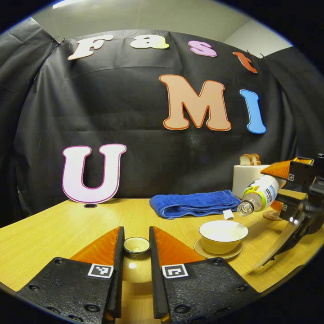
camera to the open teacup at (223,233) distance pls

~0.216 metres

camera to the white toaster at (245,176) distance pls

~0.585 metres

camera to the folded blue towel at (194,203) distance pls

~0.493 metres

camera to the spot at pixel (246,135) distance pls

~0.737 metres

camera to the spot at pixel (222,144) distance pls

~0.714 metres

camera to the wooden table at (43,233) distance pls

~0.214 metres

